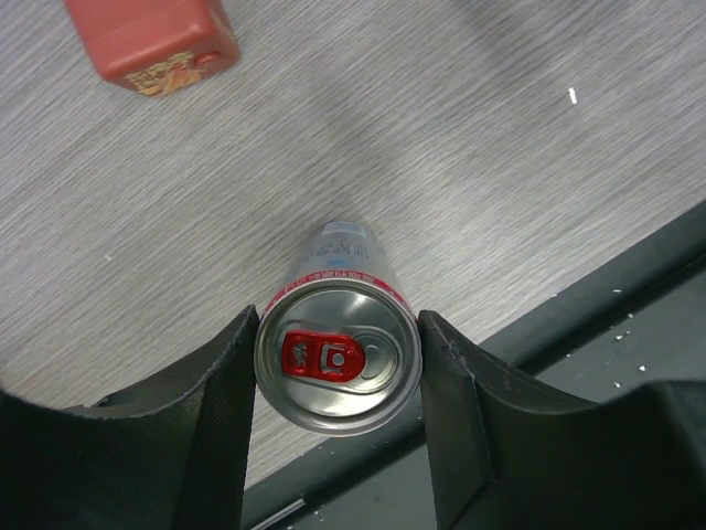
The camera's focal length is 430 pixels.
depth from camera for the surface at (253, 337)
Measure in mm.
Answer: 129 millimeters
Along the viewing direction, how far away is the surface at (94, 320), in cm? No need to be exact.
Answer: 27 centimeters
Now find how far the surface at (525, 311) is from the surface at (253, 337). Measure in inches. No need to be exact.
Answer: 8 inches
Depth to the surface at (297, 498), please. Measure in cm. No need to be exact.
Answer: 31 centimeters
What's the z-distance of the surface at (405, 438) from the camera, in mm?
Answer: 297 millimeters
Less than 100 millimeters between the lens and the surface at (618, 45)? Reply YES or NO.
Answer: NO
